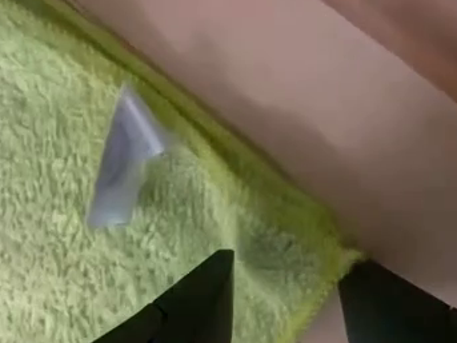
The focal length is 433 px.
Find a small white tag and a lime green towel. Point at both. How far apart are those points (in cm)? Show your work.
Small white tag: pixel (123, 159), depth ≈ 11.2 cm
Lime green towel: pixel (2, 207), depth ≈ 12.8 cm
Difference in the image plane ≈ 4.4 cm
Depth difference = 12.8 − 11.2 = 1.6 cm
Straight-line distance = √(difference in the image plane² + depth difference²) = √(4.4² + 1.6²) = 4.7 cm
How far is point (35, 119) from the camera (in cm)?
11.8
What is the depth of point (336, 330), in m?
0.10
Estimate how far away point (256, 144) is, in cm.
9.6
